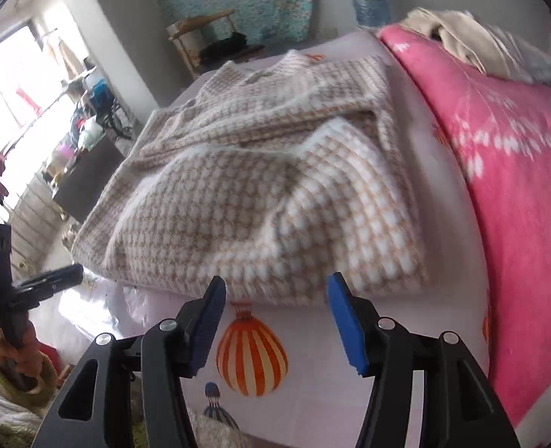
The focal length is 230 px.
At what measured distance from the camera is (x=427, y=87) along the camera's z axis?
0.809 feet

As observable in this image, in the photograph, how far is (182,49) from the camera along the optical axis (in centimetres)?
104.5

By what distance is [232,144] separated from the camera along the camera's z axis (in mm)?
270

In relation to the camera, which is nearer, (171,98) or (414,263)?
(414,263)

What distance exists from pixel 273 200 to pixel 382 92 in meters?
0.20

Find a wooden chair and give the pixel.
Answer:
[197,22]

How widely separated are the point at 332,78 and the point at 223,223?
25.1 centimetres

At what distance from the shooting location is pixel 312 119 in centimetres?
23.4

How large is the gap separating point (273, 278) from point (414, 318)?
0.10 meters

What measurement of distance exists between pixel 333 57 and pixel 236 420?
610 mm

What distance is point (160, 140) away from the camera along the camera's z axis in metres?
0.33

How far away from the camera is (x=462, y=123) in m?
0.18

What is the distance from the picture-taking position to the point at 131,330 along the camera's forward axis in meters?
0.20

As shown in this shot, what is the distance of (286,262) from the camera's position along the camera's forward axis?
0.491 ft

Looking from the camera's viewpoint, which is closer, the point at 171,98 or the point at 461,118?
the point at 461,118

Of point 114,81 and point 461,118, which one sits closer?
point 461,118

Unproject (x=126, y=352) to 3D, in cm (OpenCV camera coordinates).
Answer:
(-5.5, 4.7, 6.3)

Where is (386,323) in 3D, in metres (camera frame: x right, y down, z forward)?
(0.042, 0.037, 0.075)

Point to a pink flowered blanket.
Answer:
[512, 200]
